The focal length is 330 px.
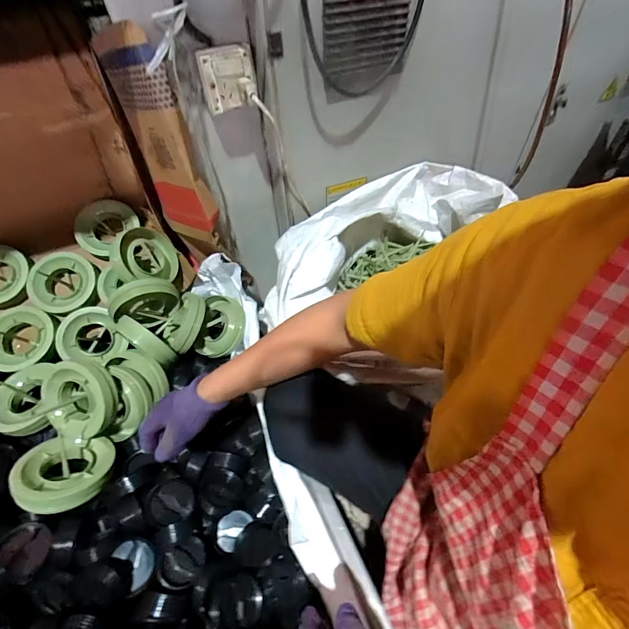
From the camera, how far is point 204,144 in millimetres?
610

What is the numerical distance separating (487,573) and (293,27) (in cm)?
65.2

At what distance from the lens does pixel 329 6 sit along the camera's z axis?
0.476 meters

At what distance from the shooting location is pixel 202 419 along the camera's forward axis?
411 mm

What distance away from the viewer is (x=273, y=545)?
52.6 centimetres

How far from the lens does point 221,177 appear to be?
678 millimetres

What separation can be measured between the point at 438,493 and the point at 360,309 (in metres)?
0.180

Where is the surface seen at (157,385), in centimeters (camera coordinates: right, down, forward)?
(-29.5, 13.4, 62.2)

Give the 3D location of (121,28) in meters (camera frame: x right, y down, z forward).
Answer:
(-0.254, -0.376, 0.431)

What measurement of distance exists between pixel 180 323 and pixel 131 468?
28.6 centimetres

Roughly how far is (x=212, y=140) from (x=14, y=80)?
0.506m

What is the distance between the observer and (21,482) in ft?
1.552

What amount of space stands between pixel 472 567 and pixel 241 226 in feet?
2.414

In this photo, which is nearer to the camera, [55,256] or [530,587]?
[530,587]

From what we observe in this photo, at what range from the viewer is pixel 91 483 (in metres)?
0.509

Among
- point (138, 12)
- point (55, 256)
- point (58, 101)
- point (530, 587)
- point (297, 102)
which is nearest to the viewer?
point (530, 587)

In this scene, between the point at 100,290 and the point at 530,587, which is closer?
the point at 530,587

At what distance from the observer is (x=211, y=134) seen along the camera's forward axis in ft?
1.965

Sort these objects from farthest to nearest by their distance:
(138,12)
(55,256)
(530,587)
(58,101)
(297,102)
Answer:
(58,101), (55,256), (297,102), (138,12), (530,587)

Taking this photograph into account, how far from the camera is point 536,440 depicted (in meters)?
0.203

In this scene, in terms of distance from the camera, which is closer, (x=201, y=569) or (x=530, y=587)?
(x=530, y=587)

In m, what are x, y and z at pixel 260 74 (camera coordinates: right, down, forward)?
(-0.091, -0.403, 0.554)

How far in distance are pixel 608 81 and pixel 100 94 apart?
1.234 meters
